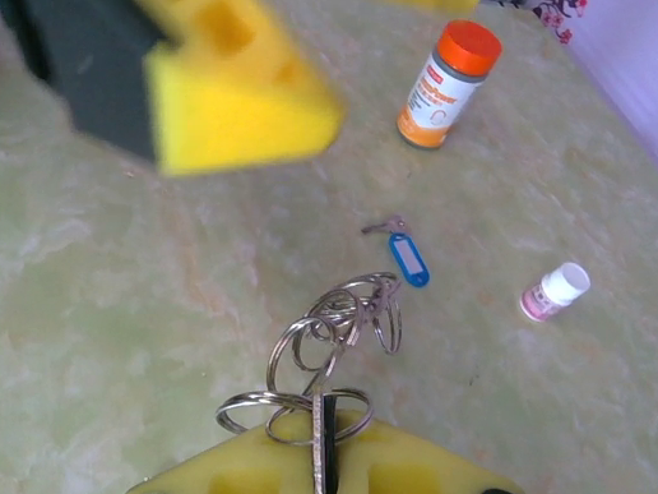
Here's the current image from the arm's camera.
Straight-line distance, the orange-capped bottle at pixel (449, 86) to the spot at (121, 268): 30 centimeters.
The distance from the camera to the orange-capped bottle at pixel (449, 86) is 42 centimeters.
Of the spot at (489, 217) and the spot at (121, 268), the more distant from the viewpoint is the spot at (489, 217).
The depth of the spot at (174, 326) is 32 centimeters.
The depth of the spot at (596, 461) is 35 centimeters.
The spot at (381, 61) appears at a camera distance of 55 centimeters.
